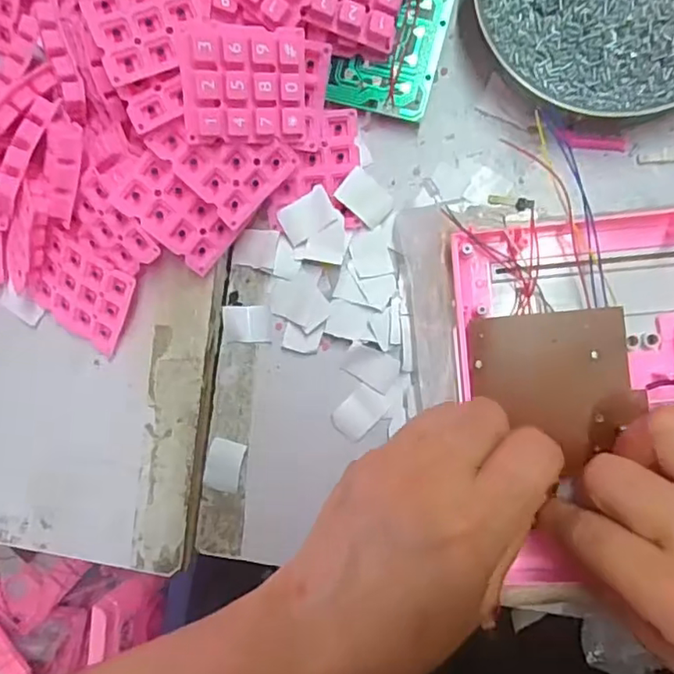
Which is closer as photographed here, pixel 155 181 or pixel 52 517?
pixel 155 181

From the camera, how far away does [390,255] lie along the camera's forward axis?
311 millimetres

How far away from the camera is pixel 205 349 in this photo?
31.0 centimetres

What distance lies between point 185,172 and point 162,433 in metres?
0.138

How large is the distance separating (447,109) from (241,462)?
22.3 centimetres

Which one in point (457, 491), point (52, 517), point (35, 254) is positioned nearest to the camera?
point (457, 491)

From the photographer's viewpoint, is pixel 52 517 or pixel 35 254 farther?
pixel 52 517

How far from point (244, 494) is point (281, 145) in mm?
189

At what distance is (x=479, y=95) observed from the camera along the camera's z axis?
1.012 feet

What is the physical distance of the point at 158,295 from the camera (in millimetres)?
315

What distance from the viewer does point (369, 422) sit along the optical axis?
0.314 meters

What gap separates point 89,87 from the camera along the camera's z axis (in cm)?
28.0

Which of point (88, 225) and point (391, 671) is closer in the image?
point (391, 671)

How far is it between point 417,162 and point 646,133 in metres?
0.116

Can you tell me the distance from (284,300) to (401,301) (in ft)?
0.209

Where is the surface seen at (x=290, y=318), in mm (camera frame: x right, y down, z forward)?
(-26, -10, 315)

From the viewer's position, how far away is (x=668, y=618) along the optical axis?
193 millimetres

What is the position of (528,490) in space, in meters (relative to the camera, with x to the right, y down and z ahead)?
(0.067, 0.054, 0.204)

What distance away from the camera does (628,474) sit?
0.218m

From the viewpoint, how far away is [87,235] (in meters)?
0.299

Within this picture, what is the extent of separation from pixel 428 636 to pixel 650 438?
0.109m

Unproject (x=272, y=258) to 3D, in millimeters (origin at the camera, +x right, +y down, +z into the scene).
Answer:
(-36, -43, 316)

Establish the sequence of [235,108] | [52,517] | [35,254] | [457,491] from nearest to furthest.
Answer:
[457,491]
[235,108]
[35,254]
[52,517]
